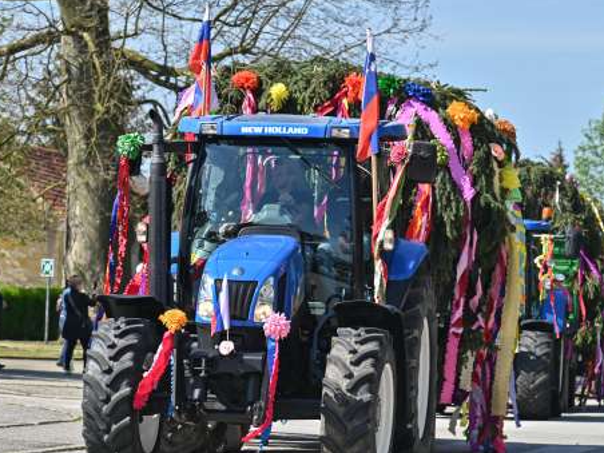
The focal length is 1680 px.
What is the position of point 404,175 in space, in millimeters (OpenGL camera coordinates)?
(807, 401, -13233)

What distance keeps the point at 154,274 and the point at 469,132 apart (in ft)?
17.9

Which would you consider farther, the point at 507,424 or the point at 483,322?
the point at 507,424

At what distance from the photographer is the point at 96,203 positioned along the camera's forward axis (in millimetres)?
28320

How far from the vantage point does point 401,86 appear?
639 inches

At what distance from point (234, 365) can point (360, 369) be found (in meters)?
0.91

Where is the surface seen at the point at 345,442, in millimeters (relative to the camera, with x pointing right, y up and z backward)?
(299, -1491, -11557)

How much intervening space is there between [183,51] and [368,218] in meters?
15.5

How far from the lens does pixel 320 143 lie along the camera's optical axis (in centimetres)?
1309

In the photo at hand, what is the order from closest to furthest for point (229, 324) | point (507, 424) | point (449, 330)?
1. point (229, 324)
2. point (449, 330)
3. point (507, 424)

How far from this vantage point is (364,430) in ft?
37.8

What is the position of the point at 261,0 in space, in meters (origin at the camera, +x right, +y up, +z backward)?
(-0.68, 3.80, -28.28)

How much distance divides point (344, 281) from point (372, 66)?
6.48 ft

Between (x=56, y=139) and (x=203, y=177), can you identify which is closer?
(x=203, y=177)

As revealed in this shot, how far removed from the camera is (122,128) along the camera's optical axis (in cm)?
2825

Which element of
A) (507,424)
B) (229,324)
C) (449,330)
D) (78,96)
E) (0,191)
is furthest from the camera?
(0,191)

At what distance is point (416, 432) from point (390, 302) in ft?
3.42

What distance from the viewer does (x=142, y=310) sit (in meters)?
12.2

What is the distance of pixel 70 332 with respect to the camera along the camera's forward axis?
2970 cm

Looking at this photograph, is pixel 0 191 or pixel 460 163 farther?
pixel 0 191

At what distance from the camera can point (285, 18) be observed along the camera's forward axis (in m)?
28.5

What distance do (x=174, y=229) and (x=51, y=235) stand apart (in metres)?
60.8

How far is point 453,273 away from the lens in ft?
54.2
